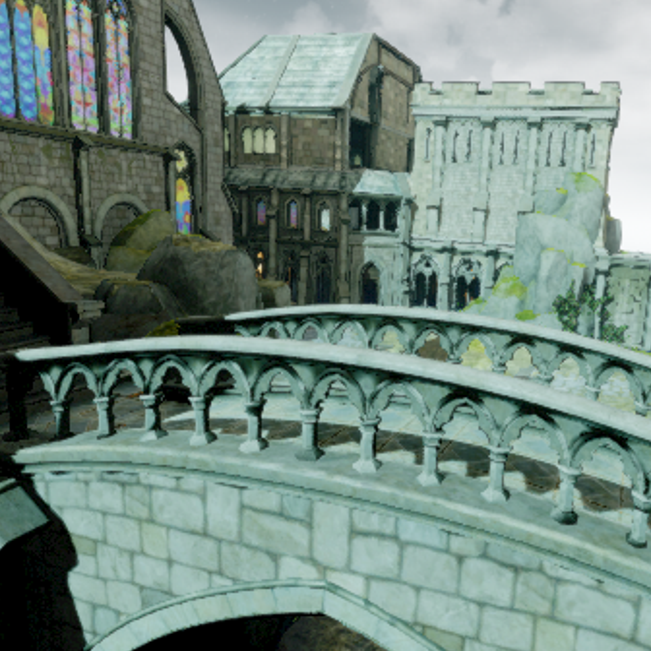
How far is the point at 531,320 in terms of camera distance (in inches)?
1531

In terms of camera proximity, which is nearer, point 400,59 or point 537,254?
point 537,254

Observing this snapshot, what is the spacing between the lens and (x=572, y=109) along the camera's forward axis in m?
38.7

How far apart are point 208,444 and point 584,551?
414cm

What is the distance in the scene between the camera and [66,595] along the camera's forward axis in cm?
836

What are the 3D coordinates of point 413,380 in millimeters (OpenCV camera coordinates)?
(875, 530, 5889)

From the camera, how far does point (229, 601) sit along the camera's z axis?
713cm

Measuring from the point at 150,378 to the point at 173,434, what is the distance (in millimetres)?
729

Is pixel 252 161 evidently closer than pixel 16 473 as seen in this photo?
No

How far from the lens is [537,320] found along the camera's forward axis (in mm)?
38766

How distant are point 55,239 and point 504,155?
27537 mm

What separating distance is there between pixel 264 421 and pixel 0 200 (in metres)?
23.5

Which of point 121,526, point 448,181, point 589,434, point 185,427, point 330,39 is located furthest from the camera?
point 330,39

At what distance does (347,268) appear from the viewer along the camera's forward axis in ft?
145

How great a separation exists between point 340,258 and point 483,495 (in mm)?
38621

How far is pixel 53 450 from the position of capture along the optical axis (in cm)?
780

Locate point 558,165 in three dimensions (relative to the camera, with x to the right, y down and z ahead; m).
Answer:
(15.72, -10.75, 39.78)

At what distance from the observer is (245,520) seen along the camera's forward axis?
689 cm

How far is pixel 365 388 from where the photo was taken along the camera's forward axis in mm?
6212

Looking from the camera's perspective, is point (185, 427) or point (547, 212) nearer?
point (185, 427)

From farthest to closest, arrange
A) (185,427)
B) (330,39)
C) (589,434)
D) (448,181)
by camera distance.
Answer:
(330,39) > (448,181) > (185,427) > (589,434)

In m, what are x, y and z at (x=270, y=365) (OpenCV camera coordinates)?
(-0.52, 0.42, 6.65)

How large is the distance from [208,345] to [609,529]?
4.42 meters
